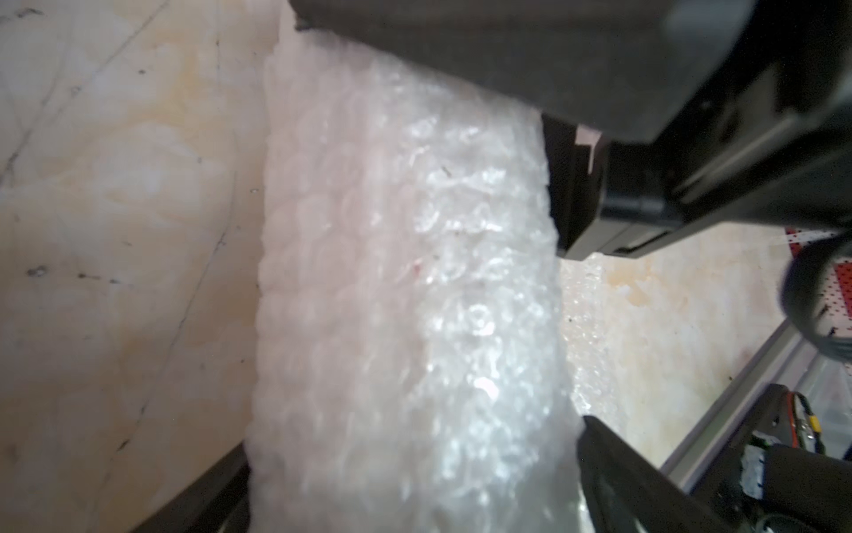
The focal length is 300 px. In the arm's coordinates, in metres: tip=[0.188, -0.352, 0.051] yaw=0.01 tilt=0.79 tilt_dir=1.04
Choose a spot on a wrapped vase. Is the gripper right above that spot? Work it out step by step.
Wrapped vase: pixel (405, 300)
Where the gripper would land: (388, 403)
Error right in the image ≈ -0.025 m (measured parallel to the ground, though from here the point appears right of the landing spot)
Error up in the image ≈ 0.036 m
Image right, in the arm's axes = (cos(yaw), sin(yaw)) = (cos(0.01), sin(0.01)) = (1.000, 0.010)
Image up, in the arm's axes = (-sin(yaw), cos(yaw)) = (-0.010, 1.000)
Move = error right × image right + error up × image up = -0.025 × (1.000, 0.010) + 0.036 × (-0.010, 1.000) = (-0.025, 0.036) m
New position = tip + move = (0.188, -0.352) + (-0.025, 0.036) = (0.163, -0.316) m
Length of the move = √((-0.025)² + 0.036²) = 0.044 m
Lined up (within 0.02 m)? 0.044 ≥ 0.02, so no
